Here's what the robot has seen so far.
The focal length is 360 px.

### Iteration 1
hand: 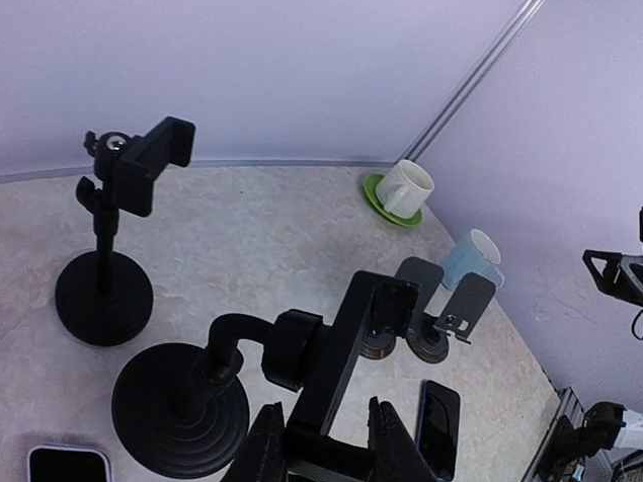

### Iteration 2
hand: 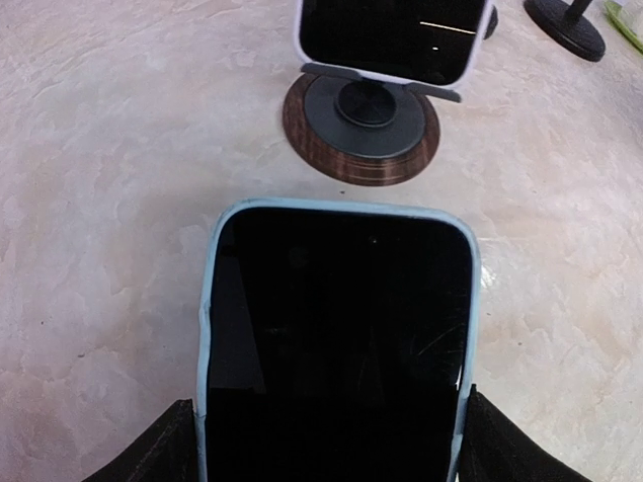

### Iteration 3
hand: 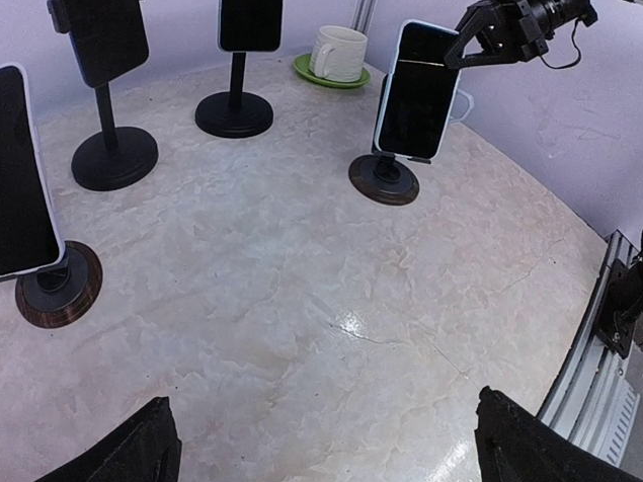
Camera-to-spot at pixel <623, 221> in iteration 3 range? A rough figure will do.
Around 20 inches.

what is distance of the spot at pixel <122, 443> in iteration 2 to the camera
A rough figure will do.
The camera is 5 inches from the spot at pixel <122, 443> in iteration 2.

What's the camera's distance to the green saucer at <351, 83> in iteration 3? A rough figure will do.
It's about 24 inches away.

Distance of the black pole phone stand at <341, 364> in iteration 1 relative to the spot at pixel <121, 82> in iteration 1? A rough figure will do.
They're about 18 inches apart.

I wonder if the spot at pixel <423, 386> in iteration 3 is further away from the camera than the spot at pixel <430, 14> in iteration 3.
Nope

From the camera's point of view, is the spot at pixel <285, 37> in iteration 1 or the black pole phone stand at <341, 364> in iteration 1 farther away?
The spot at pixel <285, 37> in iteration 1 is further.

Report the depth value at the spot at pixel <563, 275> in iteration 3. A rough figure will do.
About 16 inches from the camera.

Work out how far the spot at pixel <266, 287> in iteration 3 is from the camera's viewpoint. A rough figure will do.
I'd say 12 inches.

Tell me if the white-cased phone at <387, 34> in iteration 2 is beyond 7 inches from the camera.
Nope

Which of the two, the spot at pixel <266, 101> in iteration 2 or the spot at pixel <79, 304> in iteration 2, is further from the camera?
It's the spot at pixel <266, 101> in iteration 2.

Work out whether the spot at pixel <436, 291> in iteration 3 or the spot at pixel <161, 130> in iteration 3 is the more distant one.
It would be the spot at pixel <161, 130> in iteration 3.

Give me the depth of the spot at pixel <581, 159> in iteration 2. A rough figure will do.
Its depth is about 9 inches.

